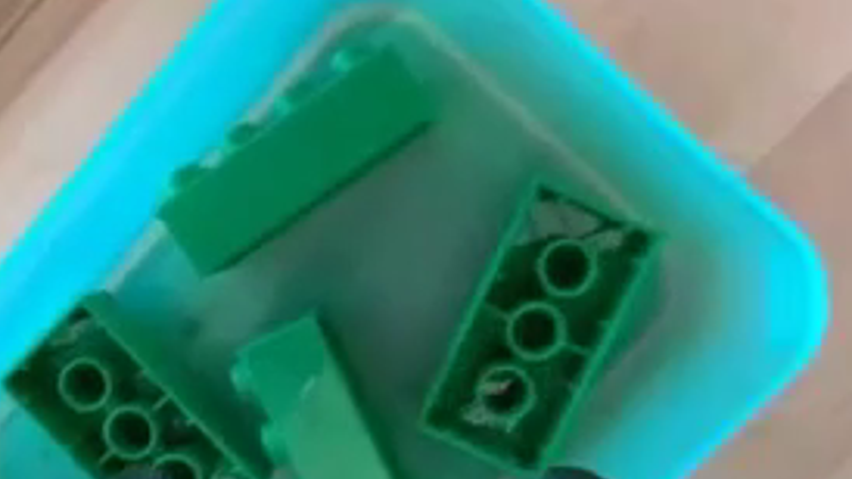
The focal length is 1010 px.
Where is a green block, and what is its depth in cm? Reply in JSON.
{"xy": [318, 437], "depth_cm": 23.9}
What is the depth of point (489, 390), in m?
0.242
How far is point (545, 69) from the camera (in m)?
0.222
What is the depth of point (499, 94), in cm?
24.9
